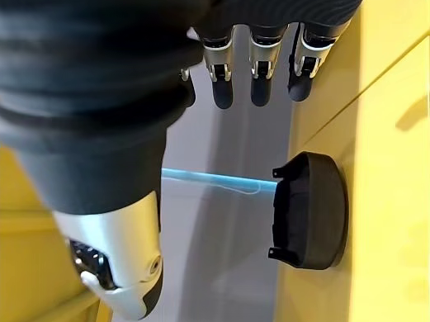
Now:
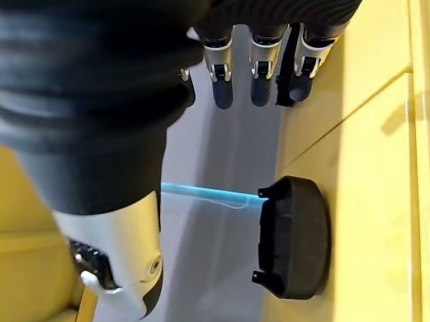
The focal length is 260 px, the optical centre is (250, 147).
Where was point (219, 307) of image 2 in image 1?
[233, 289]
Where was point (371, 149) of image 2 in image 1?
[391, 119]
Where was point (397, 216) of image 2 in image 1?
[419, 180]
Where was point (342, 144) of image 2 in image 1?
[359, 118]
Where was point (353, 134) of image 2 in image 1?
[371, 107]
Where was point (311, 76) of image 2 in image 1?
on the gripper
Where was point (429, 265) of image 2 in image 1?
out of view
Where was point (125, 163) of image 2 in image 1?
on the gripper
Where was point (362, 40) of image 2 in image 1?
[380, 11]
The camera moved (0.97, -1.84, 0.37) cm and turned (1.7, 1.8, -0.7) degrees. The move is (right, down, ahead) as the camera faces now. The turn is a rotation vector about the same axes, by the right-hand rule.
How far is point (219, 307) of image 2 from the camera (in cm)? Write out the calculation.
Same point in image 1: (233, 289)
Lens distortion: small
Corrected for the turn = (233, 289) rotated by (-1.7, -1.8, 0.7) degrees = (223, 299)
Disparity in y = 299 - 307 = -8 px, too small to triangulate
Estimated depth ~ 73.9 cm
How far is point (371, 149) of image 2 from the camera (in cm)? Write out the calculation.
Same point in image 1: (391, 119)
Lens distortion: small
Corrected for the turn = (391, 119) rotated by (-1.7, -1.8, 0.7) degrees = (381, 129)
Disparity in y = 129 - 149 = -20 px
Pixels from centre = 129 - 147 = -18 px
Depth = (focal length * move down - pixels from centre * move ahead) / disparity = (260 * (-1.84) - (-18) * 0.37) / (-20) = (-478.4 - (-6.66)) / (-20) = -471.74 / (-20) = 23.6 cm
